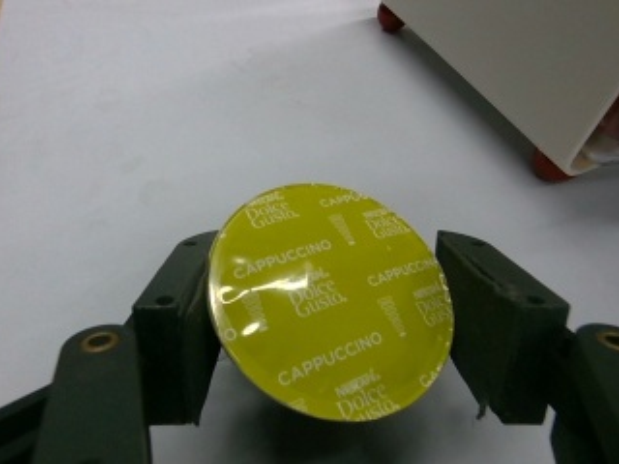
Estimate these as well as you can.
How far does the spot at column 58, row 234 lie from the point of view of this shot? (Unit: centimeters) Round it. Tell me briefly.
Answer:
About 14cm from the camera.
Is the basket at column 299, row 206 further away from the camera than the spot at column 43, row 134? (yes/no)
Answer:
I don't see the basket anywhere in the frame.
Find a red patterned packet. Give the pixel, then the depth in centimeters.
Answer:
I can't answer that: there isn't a red patterned packet in the photo.
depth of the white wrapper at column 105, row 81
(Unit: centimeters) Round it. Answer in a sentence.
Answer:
I don't see any white wrapper in this image.
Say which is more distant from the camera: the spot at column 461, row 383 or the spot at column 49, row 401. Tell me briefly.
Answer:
The spot at column 461, row 383, by depth.
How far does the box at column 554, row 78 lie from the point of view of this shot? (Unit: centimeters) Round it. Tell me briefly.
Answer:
Maybe 13cm.
